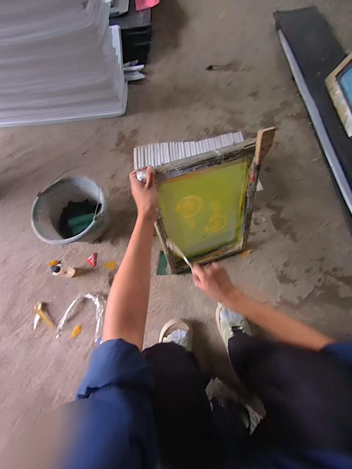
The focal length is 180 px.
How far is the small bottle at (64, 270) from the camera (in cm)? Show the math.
Edges: (49, 268), (75, 273)
Physical size ≈ 9.6 cm
Size in pixels = √((75 − 49)² + (273 − 268)²) = 26 px
Depth = focal length × physical size ÷ size in pixels = 180 × 9.6 ÷ 26 = 66.5 cm
